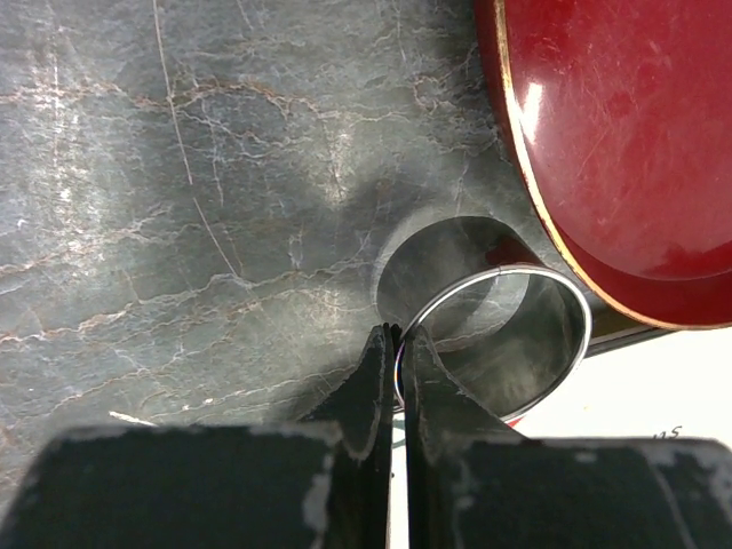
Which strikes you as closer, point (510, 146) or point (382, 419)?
point (382, 419)

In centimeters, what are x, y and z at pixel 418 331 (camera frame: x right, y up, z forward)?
(1.4, -1.5, 13.2)

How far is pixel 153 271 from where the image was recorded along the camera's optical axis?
5.51 inches

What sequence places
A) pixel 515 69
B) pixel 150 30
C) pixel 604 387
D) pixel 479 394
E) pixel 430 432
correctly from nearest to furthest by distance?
pixel 430 432, pixel 150 30, pixel 515 69, pixel 479 394, pixel 604 387

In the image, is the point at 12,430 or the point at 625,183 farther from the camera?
the point at 625,183

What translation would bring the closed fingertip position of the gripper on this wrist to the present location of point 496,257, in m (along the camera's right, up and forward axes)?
(0.025, 0.024, -0.015)

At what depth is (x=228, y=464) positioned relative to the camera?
33 millimetres

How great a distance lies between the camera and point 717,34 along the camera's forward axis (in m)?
0.153

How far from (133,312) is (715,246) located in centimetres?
22.8

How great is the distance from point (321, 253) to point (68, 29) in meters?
0.080

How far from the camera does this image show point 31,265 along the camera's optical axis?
0.130 m

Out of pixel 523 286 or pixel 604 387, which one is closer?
pixel 523 286

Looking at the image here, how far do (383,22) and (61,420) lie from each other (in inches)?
5.73

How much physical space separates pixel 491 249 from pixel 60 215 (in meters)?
0.110

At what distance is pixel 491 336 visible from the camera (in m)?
0.173

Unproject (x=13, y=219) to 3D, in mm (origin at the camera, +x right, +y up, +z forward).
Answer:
(-83, 13, 124)

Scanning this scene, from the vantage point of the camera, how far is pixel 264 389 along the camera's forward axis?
171 mm

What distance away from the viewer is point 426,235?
0.153 m

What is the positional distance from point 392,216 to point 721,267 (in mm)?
160

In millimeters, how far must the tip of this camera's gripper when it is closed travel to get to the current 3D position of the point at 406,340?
18

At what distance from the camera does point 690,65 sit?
15.6 cm

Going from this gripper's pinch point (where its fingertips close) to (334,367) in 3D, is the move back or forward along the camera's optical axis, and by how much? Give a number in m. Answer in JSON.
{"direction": "forward", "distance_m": 0.027}

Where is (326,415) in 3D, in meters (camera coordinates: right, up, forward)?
(-0.006, -0.024, 0.084)

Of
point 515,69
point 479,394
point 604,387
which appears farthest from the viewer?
point 604,387

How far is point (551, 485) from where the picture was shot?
31 mm

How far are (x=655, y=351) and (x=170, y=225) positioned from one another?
22.0cm

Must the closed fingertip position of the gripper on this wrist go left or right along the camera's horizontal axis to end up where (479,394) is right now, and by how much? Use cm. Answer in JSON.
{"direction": "right", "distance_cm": 2.6}
